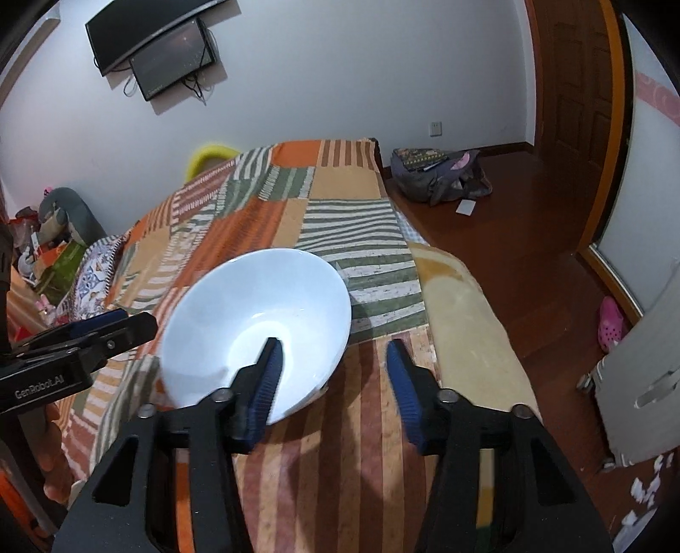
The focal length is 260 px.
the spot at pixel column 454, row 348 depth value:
7.4in
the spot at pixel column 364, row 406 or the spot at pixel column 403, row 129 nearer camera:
the spot at pixel column 364, row 406
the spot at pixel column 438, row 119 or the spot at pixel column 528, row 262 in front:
the spot at pixel column 528, row 262
